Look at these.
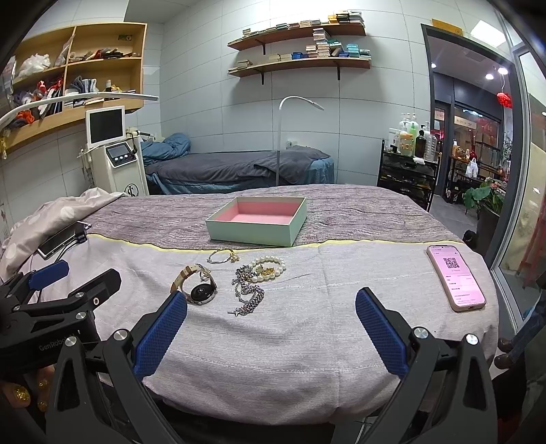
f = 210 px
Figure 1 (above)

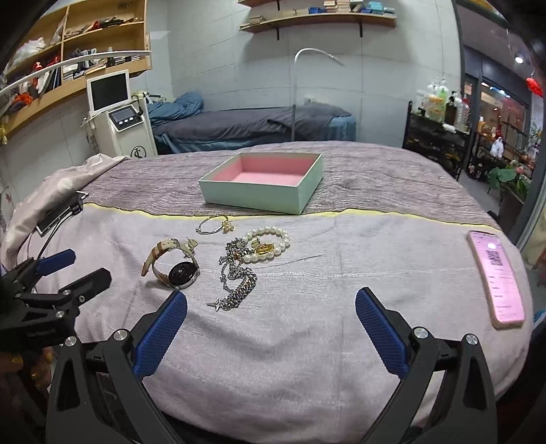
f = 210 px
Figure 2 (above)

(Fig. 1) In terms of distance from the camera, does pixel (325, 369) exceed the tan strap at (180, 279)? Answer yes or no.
No
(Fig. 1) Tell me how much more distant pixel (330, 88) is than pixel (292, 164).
0.24 meters
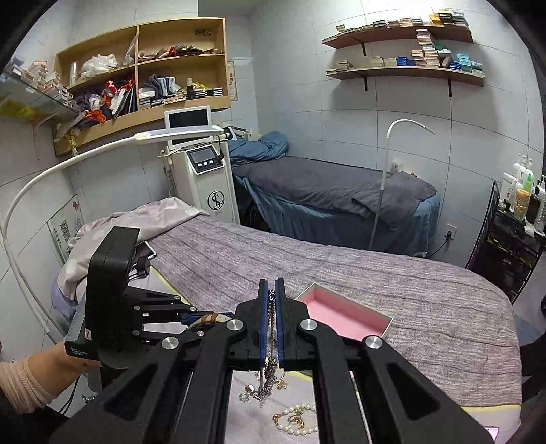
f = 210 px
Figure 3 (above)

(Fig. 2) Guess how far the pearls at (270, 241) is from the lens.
0.28 meters
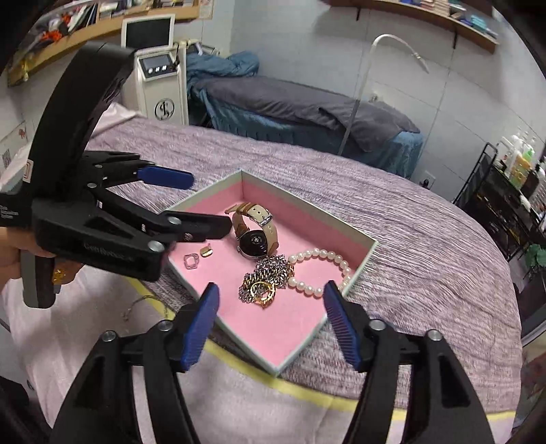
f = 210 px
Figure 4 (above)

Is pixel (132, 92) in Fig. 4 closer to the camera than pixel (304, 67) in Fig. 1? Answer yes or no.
Yes
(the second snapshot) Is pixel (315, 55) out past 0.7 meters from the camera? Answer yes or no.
Yes
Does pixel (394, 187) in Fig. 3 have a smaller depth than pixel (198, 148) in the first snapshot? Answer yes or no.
Yes
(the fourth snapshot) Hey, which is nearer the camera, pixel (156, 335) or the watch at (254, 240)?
Pixel (156, 335)
